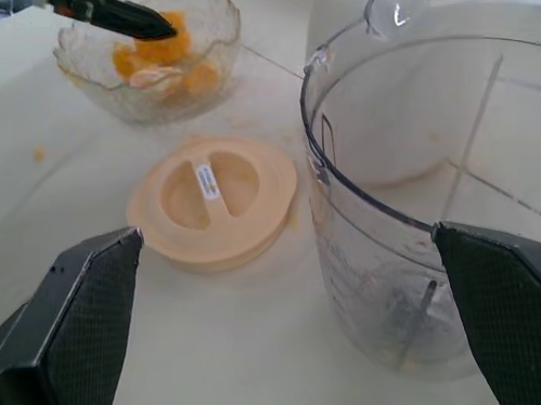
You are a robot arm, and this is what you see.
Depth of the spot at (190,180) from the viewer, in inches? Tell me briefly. In this image, the depth of the spot at (190,180) is roughly 13.5 inches.
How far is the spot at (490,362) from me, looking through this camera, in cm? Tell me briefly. The camera is separated from the spot at (490,362) by 8.2 centimetres.
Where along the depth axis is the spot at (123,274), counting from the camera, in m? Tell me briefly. The spot at (123,274) sits 0.086 metres from the camera.
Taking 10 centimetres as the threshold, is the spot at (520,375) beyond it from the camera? No
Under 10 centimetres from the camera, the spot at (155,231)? No
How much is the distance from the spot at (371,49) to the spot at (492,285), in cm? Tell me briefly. distance from the spot at (371,49) to the spot at (492,285) is roughly 12.5 centimetres
